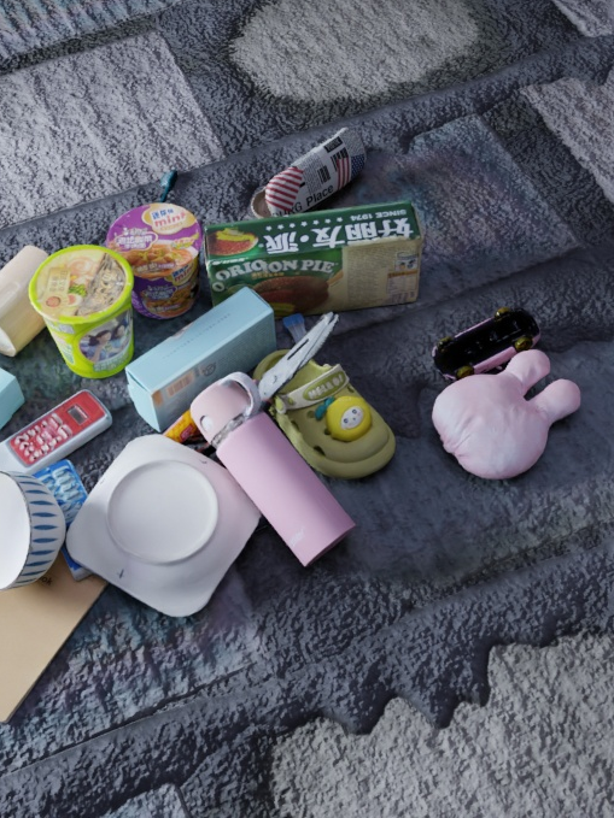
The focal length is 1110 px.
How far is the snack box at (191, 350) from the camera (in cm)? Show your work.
Opposite edges: (134, 407), (272, 309)
True size ≈ 18.5 cm
Size in pixels = √((272 − 134)² + (407 − 309)²) = 169 px
Depth = focal length × true size / size in pixels = 1110 × 18.5 / 169 = 121.5 cm
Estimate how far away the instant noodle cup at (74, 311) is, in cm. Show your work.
Opposite edges: (87, 244), (87, 378)
True size ≈ 14.8 cm
Size in pixels = 378 − 244 = 134 px
Depth = focal length × true size / size in pixels = 1110 × 14.8 / 134 = 122.6 cm
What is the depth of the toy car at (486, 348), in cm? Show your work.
Opposite edges: (437, 369), (535, 318)
True size ≈ 12.2 cm
Size in pixels = √((535 − 437)² + (369 − 318)²) = 110 px
Depth = focal length × true size / size in pixels = 1110 × 12.2 / 110 = 123.1 cm
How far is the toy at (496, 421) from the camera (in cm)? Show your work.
Opposite edges: (546, 354), (448, 453)
True size ≈ 14.6 cm
Size in pixels = √((546 − 448)² + (453 − 354)²) = 139 px
Depth = focal length × true size / size in pixels = 1110 × 14.6 / 139 = 116.6 cm
